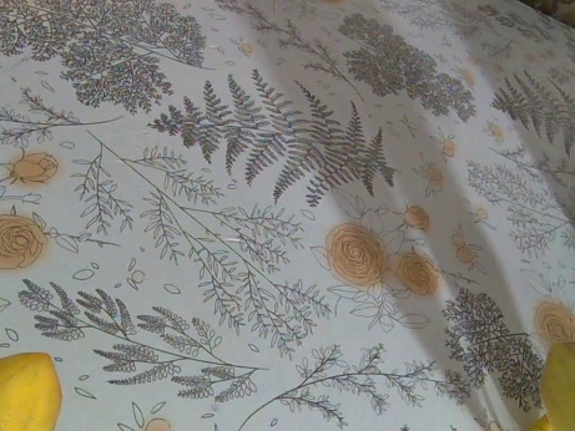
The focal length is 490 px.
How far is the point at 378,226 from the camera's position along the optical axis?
11.72 inches

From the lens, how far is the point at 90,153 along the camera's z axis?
9.81 inches

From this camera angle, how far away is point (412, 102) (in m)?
0.370

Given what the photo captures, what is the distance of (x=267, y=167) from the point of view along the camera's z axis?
287 mm

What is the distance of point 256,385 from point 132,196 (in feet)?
0.364

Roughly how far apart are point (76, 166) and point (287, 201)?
0.374 feet

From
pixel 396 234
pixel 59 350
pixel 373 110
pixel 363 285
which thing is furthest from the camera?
pixel 373 110

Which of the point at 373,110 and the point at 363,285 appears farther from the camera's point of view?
the point at 373,110

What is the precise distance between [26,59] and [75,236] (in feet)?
0.363

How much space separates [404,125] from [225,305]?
0.197 metres

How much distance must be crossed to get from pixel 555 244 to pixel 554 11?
352 millimetres

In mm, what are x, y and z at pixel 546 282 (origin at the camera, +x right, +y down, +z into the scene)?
(177, 45, 330)

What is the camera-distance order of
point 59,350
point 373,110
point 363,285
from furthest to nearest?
point 373,110, point 363,285, point 59,350

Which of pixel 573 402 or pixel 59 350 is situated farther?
pixel 59 350

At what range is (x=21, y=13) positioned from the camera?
0.900ft

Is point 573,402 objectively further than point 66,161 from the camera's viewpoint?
No

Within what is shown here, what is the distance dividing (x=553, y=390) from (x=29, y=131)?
9.69 inches

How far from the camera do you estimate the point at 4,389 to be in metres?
0.081

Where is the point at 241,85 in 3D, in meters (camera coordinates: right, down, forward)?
(-0.030, -0.084, 0.311)

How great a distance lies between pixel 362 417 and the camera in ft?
0.777

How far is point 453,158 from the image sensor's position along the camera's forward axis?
35.5 cm

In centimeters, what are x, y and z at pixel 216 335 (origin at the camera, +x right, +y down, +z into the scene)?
(-3.3, 5.6, 23.0)

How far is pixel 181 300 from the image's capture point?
23.1cm
